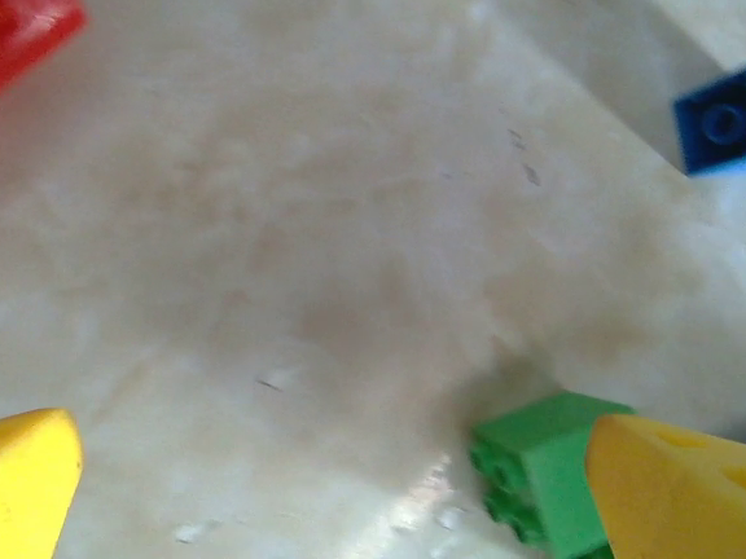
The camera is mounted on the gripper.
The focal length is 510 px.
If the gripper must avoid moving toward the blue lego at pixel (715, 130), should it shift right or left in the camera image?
left

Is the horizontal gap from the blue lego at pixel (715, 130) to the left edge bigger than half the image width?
yes

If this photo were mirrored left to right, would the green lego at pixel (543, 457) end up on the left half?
yes

